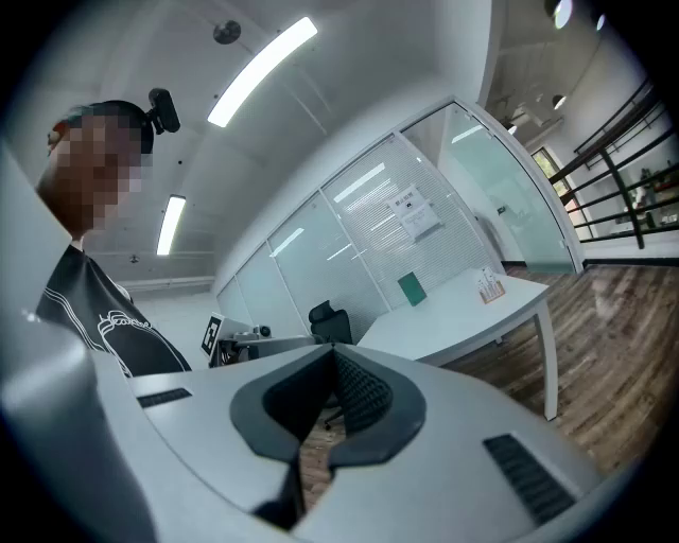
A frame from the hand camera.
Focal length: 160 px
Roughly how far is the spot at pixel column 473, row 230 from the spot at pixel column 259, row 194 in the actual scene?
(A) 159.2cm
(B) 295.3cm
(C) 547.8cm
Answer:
B
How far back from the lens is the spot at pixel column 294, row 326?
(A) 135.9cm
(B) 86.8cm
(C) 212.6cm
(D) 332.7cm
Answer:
C
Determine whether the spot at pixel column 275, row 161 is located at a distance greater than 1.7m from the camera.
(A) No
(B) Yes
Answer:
B
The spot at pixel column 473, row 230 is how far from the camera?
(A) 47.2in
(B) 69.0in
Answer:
A
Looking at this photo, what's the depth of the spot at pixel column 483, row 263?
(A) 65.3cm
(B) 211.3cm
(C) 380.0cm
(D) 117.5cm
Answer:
D
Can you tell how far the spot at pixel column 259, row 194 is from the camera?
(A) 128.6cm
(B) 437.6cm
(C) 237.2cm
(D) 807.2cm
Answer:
C
